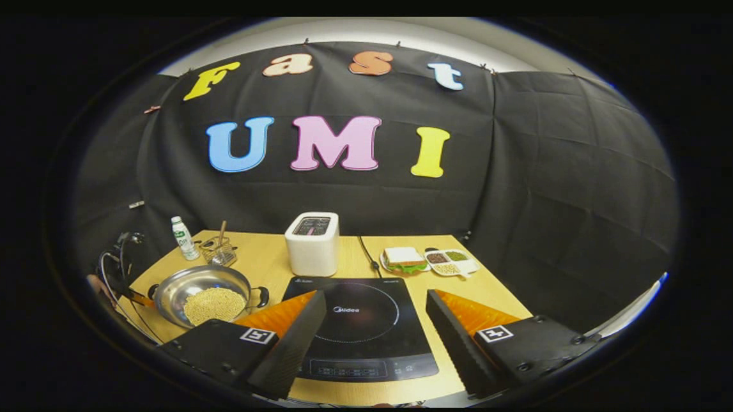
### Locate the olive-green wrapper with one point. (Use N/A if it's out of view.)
N/A

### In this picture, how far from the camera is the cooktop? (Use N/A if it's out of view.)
Roughly 0.261 meters

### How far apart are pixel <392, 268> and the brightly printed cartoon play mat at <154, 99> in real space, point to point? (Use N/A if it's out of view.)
N/A

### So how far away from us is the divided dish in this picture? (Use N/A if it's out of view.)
Roughly 0.534 meters

